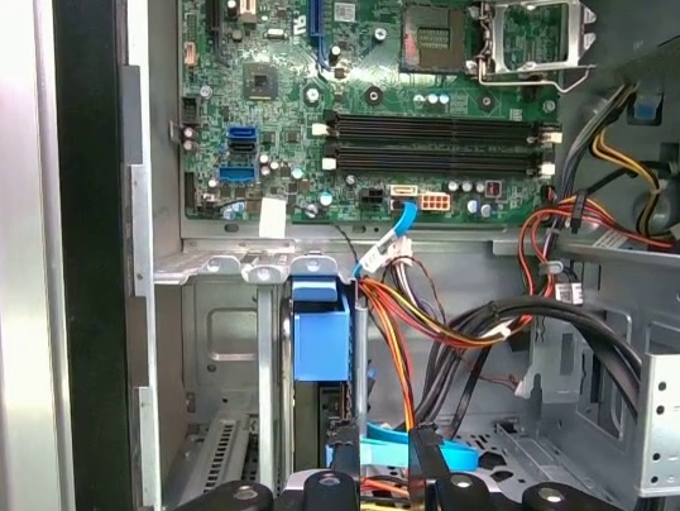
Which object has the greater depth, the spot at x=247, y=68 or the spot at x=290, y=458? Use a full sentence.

Between the spot at x=247, y=68 and the spot at x=290, y=458, the one lying at greater depth is the spot at x=247, y=68.

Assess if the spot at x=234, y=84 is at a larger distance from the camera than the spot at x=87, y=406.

Yes.

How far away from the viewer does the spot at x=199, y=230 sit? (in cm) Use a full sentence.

The z-distance from the camera to the spot at x=199, y=230 is 33.2 centimetres.

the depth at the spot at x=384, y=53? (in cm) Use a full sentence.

The camera sees the spot at x=384, y=53 at a depth of 32.9 centimetres.

